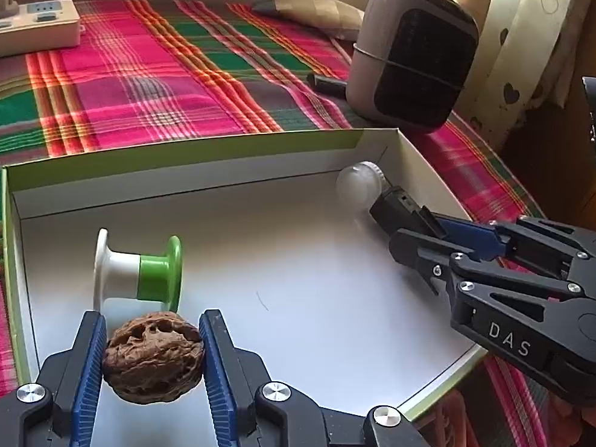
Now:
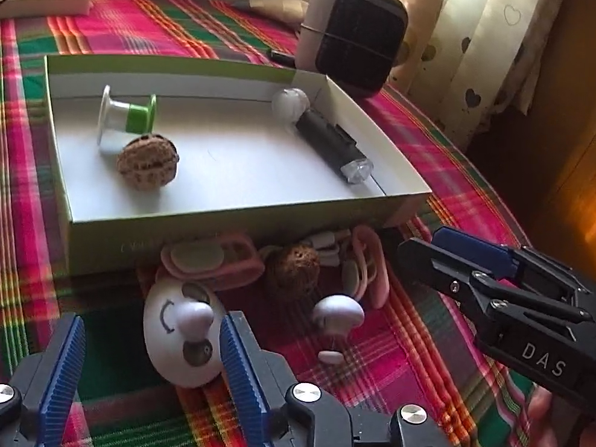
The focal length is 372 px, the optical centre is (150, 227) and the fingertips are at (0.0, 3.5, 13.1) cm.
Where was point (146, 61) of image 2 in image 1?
[160, 150]
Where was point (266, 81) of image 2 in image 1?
[327, 149]
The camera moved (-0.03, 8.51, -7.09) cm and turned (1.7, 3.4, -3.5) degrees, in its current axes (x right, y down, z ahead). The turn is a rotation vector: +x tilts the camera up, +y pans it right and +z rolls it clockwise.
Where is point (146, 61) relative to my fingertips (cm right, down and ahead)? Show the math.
Match in image 1: (160, 150)
Lens distortion: too large to triangulate
Depth by eye ≈ 23.9 cm
Right of the camera ≈ -0.3 cm
Down from the camera ≈ -11.4 cm
From the fingertips = (right, down, depth) - fingertips = (-0.3, -11.4, 23.9) - (0.0, 3.5, 13.1) = (-0.3, -14.9, 10.8) cm
Would closing now pinch that exact spot? no
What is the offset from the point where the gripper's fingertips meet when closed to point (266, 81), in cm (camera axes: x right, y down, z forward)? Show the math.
Match in image 1: (327, 149)
Lens distortion: too large to triangulate
Depth by eye ≈ 27.6 cm
Right of the camera ≈ 9.5 cm
Down from the camera ≈ -11.9 cm
From the fingertips = (right, down, depth) - fingertips = (9.5, -11.9, 27.6) - (0.0, 3.5, 13.1) = (9.5, -15.4, 14.5) cm
Would closing now pinch that exact spot? no
